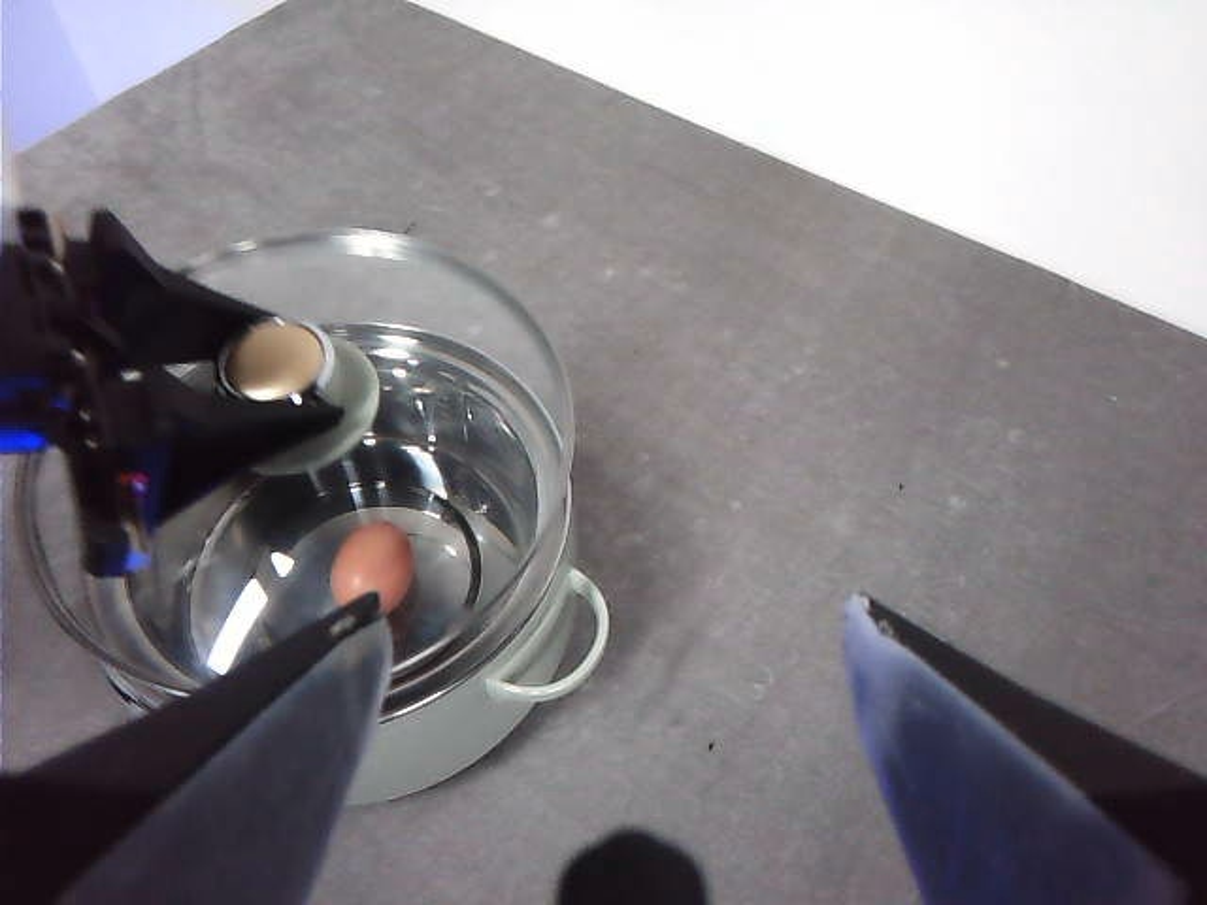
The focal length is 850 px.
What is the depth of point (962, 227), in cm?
76.7
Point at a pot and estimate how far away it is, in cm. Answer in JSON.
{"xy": [455, 745], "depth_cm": 43.0}
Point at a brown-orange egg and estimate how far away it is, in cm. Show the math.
Pixel: (374, 562)
Edges: (334, 557), (413, 573)
Apparent size = √((413 − 334)² + (573 − 557)²) = 81 px
Actual size ≈ 4.3 cm
Depth = focal length × actual size ÷ apparent size = 850 × 4.3 ÷ 81 = 45.1 cm
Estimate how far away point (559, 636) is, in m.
0.436
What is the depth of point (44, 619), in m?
0.517
